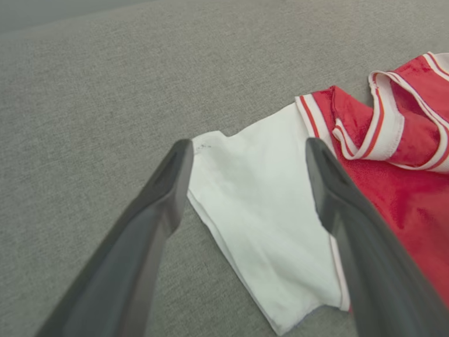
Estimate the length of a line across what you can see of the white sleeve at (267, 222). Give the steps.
Physical size ≈ 12.6 cm
Endpoints: (237, 134), (300, 319)
Size in the image = √((300 - 237)² + (319 - 134)²) = 195 px
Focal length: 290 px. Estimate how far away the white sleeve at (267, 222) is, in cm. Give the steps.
Distance from the camera = focal length · physical size / size in the image = 290 · 12.6 / 195 = 18.7 cm
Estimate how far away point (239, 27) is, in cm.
31.0
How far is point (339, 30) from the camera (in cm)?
33.0
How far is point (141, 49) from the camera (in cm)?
26.9
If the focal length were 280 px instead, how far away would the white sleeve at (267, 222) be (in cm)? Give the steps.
Distance from the camera = focal length · physical size / size in the image = 280 · 12.6 / 195 = 18.1 cm
